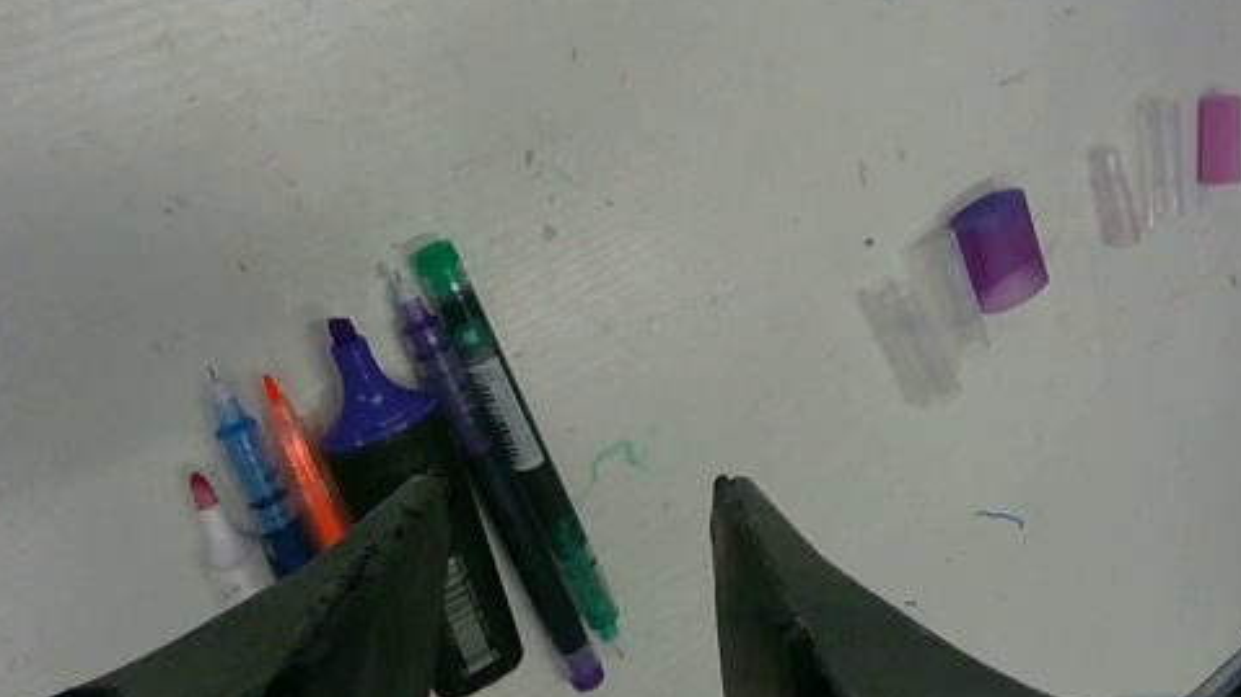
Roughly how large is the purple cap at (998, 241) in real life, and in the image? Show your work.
Physical size ≈ 3.3 cm
Endpoints: (983, 198), (1020, 300)
Apparent size = √((1020 - 983)² + (300 - 198)²) = 109 px
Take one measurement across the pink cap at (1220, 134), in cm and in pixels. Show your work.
Physical size ≈ 3.1 cm
Endpoints: (1220, 94), (1220, 182)
Apparent size = 182 - 94 = 88 px
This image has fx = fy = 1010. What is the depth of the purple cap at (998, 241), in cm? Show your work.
Distance from the camera = focal length × physical size / apparent size = 1010 × 3.3 / 109 = 30.6 cm
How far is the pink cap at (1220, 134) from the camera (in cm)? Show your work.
Distance from the camera = focal length × physical size / apparent size = 1010 × 3.1 / 88 = 35.6 cm
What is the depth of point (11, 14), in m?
0.188
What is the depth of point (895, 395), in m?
0.309
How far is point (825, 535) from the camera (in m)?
0.305
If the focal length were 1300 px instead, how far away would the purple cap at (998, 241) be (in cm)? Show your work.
Distance from the camera = focal length × physical size / apparent size = 1300 × 3.3 / 109 = 39.4 cm
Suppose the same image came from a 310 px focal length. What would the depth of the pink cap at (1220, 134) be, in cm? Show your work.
Distance from the camera = focal length × physical size / apparent size = 310 × 3.1 / 88 = 10.9 cm
